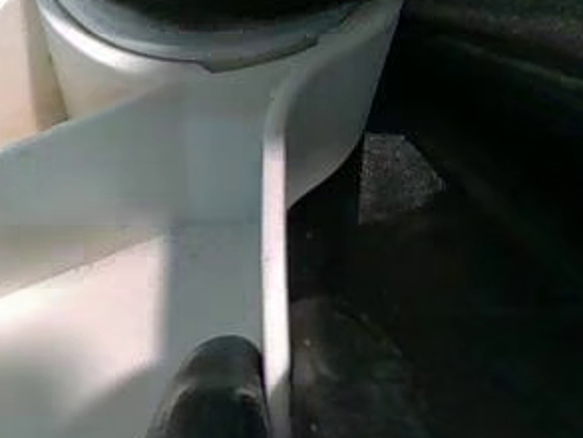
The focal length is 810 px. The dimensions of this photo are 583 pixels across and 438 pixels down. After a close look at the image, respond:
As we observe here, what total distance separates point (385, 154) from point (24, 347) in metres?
0.069

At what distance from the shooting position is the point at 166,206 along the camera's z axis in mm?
137

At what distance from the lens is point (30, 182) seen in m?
0.123

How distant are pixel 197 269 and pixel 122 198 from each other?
0.018 metres

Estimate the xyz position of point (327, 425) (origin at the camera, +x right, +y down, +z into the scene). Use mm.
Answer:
(3, 18, 70)

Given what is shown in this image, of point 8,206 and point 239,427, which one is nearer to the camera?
point 239,427

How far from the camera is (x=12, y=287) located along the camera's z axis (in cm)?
13.8

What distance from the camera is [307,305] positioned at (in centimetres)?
8.8

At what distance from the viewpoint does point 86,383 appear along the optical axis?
0.127 m

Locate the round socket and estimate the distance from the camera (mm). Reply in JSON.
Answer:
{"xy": [199, 50], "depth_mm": 112}

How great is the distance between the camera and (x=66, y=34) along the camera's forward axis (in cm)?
11.8

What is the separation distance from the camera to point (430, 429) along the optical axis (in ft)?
0.234

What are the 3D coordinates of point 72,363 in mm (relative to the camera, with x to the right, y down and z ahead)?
(-36, 24, 130)

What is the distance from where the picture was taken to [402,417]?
71 millimetres
